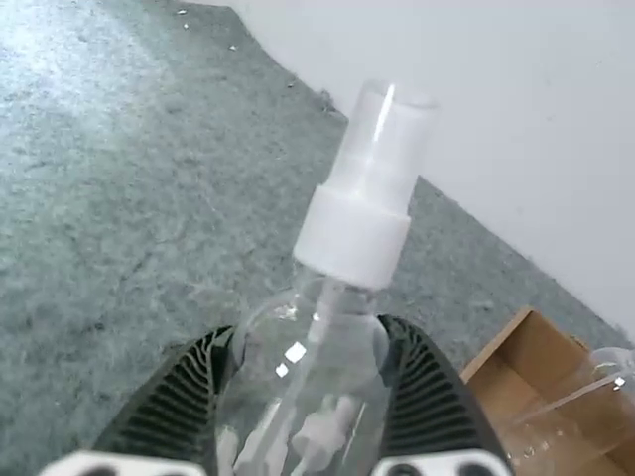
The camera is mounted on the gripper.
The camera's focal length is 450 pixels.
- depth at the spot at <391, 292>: 349 millimeters
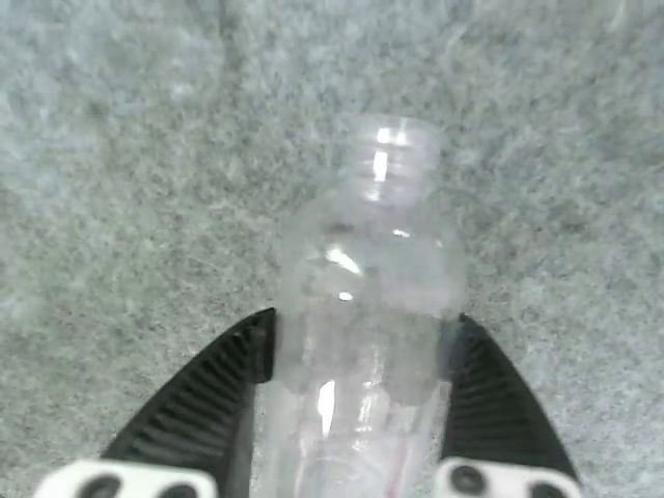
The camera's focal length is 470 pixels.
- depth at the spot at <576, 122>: 108 millimeters
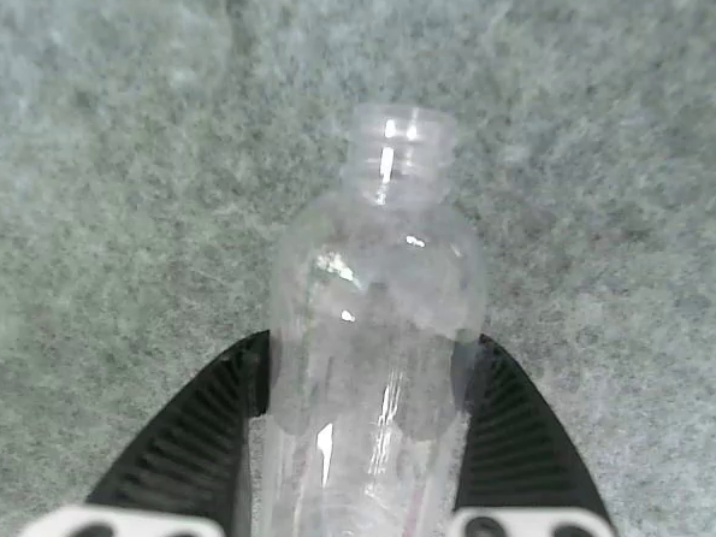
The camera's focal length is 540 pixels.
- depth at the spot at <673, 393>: 136 millimeters
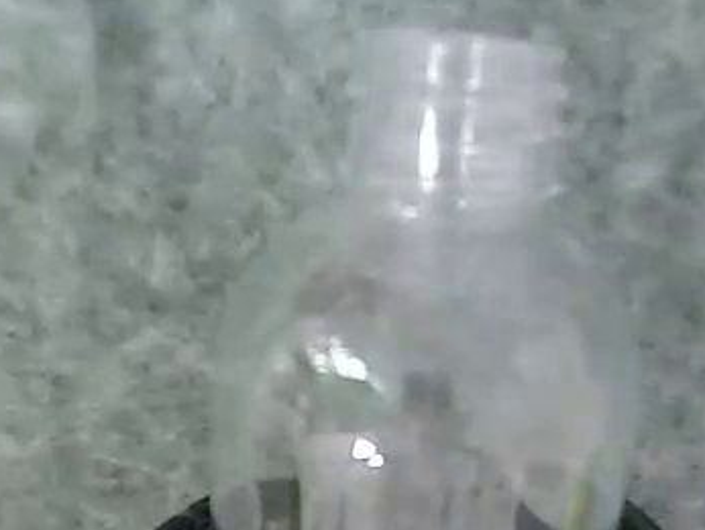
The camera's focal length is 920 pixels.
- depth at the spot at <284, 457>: 111 millimeters
